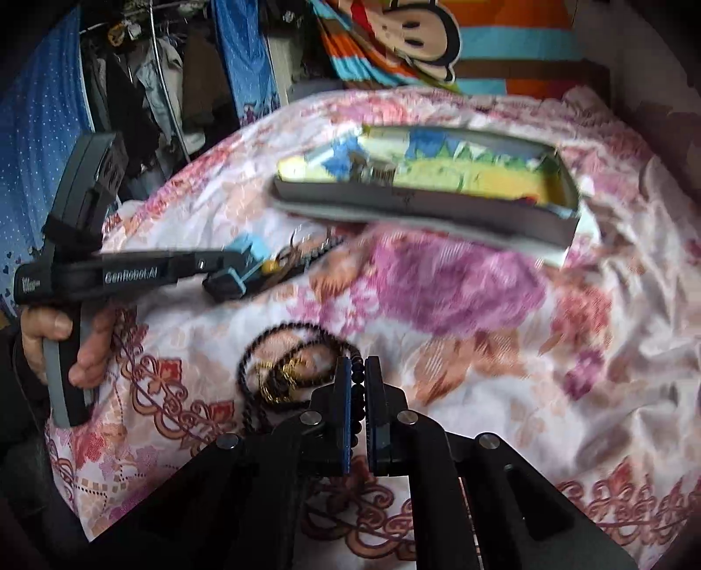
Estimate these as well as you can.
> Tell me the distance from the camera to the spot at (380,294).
7.7 inches
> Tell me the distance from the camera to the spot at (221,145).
21.2 inches
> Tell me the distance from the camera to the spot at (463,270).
6.7 inches
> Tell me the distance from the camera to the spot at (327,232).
11.6 inches
